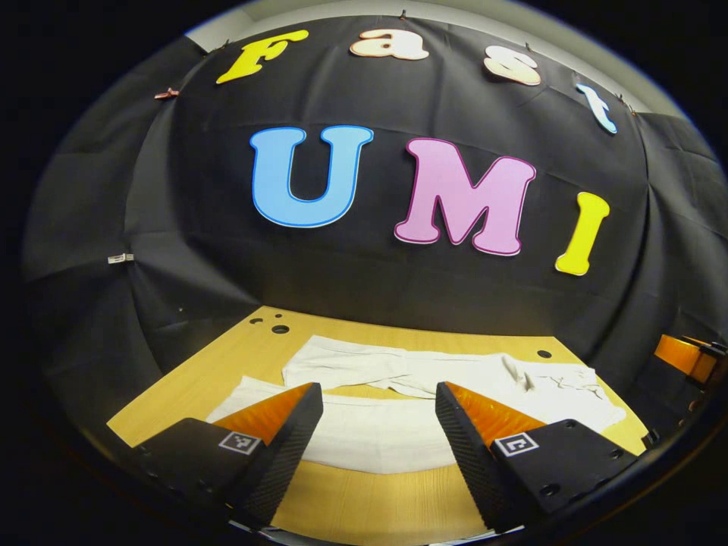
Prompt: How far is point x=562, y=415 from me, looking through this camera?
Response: Roughly 12.1 inches.

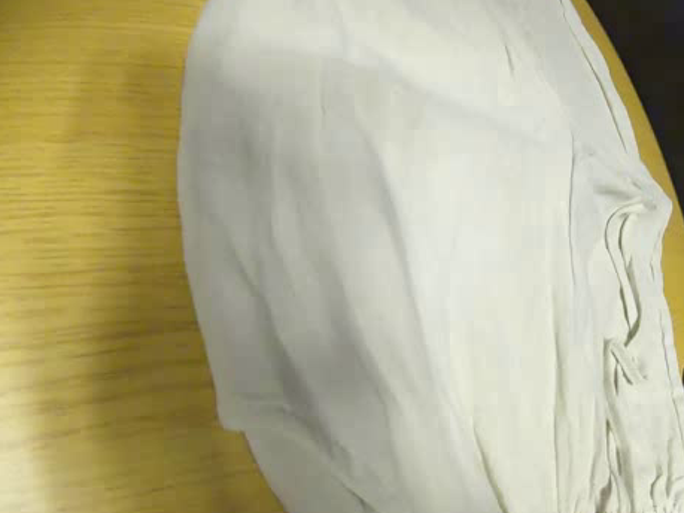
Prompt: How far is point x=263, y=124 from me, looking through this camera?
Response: Roughly 6.0 inches.

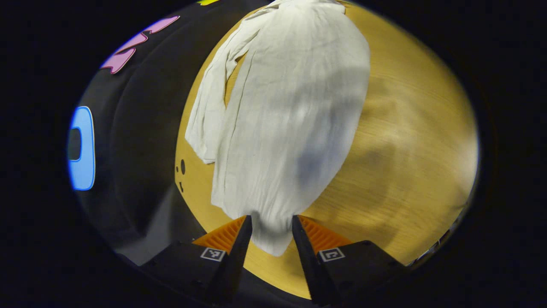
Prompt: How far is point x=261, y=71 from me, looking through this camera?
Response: Roughly 6.5 inches.

